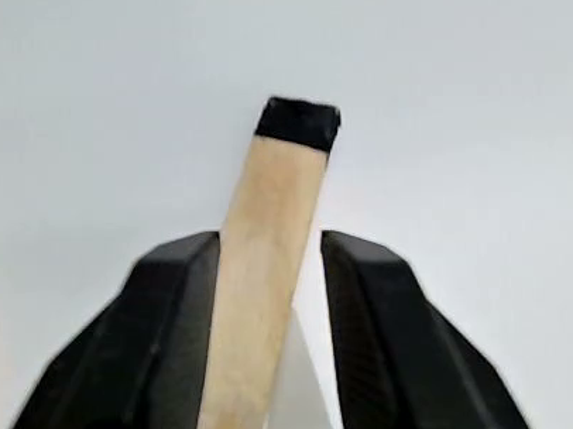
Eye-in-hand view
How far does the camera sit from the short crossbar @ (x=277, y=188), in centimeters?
~14 cm

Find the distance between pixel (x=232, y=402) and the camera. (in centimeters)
~11 cm

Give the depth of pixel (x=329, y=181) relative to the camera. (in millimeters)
~149 mm

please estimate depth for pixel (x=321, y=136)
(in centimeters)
~15 cm

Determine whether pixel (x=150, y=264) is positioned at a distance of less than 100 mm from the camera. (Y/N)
Y

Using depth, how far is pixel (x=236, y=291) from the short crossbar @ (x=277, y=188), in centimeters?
~4 cm

